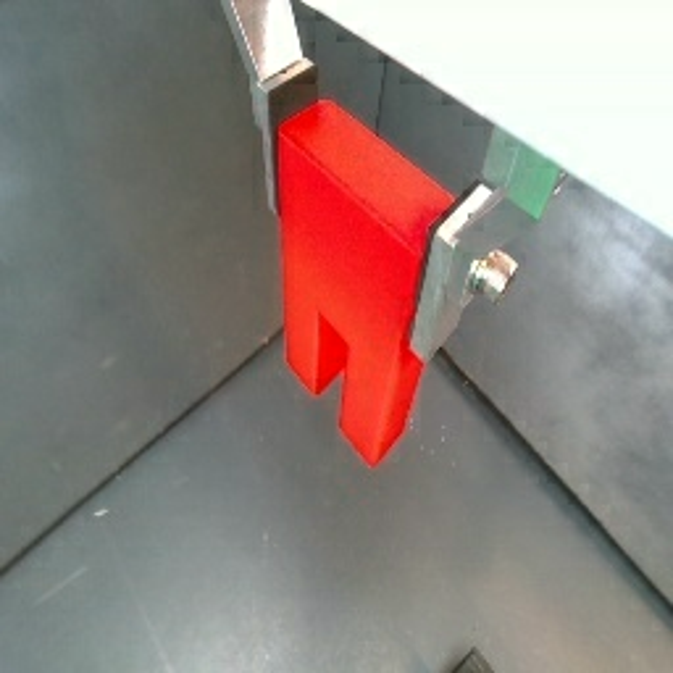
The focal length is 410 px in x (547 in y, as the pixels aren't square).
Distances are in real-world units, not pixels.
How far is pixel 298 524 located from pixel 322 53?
0.265 meters

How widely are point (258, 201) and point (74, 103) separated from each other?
12.2 centimetres

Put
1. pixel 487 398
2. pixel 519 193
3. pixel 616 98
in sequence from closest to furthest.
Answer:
pixel 616 98, pixel 519 193, pixel 487 398

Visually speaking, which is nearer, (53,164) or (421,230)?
(421,230)

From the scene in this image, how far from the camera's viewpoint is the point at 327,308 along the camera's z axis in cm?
16.4

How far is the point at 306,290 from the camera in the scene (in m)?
0.170

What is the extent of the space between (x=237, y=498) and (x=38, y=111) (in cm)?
21.2

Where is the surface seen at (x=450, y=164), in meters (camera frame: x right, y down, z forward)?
(0.095, -0.102, 0.319)

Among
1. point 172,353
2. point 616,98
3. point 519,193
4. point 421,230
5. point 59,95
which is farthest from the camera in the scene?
point 172,353

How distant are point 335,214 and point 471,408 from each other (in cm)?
22.7

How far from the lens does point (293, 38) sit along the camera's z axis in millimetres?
139

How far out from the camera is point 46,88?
23.3 cm

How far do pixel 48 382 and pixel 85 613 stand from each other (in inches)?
4.23

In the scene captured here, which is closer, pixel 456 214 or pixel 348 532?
pixel 456 214

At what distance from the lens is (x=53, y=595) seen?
249 millimetres

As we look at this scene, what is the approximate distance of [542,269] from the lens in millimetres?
295

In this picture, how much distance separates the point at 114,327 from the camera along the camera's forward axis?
26.4cm

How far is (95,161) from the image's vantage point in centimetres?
24.9

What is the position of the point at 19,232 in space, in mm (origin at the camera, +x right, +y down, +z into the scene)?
(-177, -46, 233)

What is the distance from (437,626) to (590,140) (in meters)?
0.250

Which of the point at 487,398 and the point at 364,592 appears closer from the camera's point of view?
the point at 364,592

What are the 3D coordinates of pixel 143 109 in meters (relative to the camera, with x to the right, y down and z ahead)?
(-0.118, -0.110, 0.260)

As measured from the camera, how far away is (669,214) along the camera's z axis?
61 millimetres
